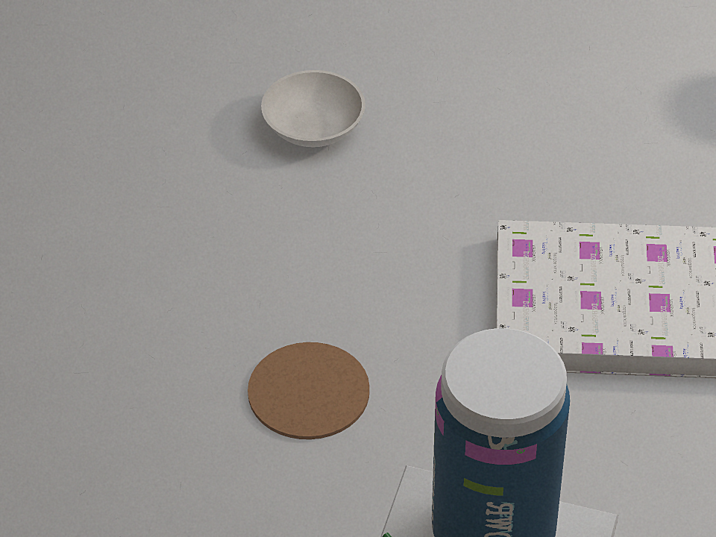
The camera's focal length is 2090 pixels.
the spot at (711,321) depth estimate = 5.4 feet
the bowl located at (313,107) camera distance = 6.0 feet
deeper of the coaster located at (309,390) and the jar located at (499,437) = the coaster
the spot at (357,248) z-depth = 5.7 feet
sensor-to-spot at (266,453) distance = 5.2 feet
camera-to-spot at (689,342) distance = 5.3 feet
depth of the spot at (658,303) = 5.4 feet
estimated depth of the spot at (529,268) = 5.5 feet
